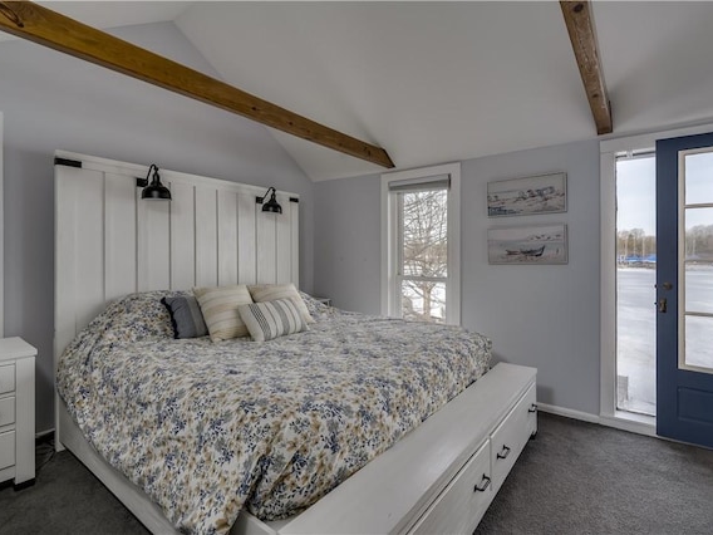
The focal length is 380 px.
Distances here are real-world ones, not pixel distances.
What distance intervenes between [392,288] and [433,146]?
1.51 m

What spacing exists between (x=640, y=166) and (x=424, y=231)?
6.80 feet

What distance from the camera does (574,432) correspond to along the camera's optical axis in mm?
2663

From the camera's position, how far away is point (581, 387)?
9.50ft

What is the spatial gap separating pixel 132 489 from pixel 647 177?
448 centimetres

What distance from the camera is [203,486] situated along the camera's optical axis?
1286 millimetres

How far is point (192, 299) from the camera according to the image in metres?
2.73

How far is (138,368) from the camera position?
74.4 inches

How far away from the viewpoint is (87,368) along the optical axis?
7.30 ft

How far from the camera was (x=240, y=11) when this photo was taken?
3.07 meters

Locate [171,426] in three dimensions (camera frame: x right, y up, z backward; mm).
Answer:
(-729, -626, -1508)

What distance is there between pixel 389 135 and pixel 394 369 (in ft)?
8.20

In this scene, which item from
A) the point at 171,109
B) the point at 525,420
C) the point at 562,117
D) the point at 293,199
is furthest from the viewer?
the point at 293,199

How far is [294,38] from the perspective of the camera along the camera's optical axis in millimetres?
3103

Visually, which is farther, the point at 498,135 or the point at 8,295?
the point at 498,135

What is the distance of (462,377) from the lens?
219cm

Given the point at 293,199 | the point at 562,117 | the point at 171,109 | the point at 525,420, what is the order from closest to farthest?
the point at 525,420 < the point at 562,117 < the point at 171,109 < the point at 293,199

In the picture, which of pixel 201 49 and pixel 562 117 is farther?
pixel 201 49

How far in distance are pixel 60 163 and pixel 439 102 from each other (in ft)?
9.07

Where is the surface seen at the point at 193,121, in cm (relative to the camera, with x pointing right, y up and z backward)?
(-149, 135, -352)

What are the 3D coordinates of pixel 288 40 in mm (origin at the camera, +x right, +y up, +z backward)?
(-564, 1883, -3147)

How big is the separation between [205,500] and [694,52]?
336cm
